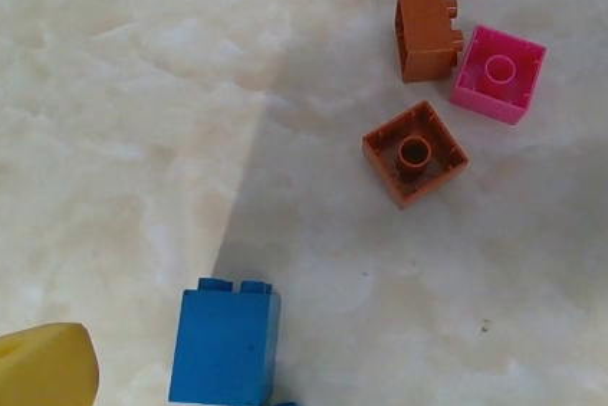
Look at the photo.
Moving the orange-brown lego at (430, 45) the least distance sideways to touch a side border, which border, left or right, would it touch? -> Right.
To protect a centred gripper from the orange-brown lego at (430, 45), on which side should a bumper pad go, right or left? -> Right.
